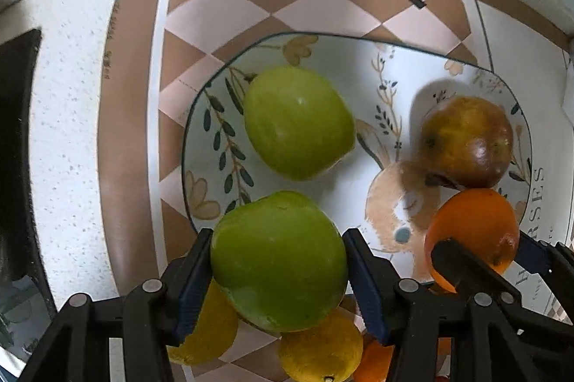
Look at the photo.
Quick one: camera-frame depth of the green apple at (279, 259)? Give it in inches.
That's 3.4in.
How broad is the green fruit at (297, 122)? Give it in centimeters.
Best guess: 4.6cm.
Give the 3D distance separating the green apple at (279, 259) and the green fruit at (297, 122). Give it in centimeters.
Roughly 5.7cm in a straight line.
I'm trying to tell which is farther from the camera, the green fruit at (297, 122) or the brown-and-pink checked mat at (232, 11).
The brown-and-pink checked mat is deeper.
